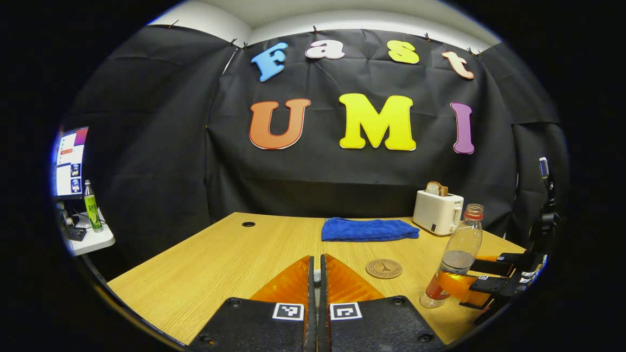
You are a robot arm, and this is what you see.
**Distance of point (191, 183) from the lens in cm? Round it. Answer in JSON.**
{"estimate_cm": 67}

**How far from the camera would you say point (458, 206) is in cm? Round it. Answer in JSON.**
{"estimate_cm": 41}

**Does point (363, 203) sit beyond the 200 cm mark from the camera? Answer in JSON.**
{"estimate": false}

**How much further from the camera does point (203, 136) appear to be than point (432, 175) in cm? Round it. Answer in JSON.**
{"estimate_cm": 13}

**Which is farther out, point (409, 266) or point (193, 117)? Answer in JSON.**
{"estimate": "point (193, 117)"}

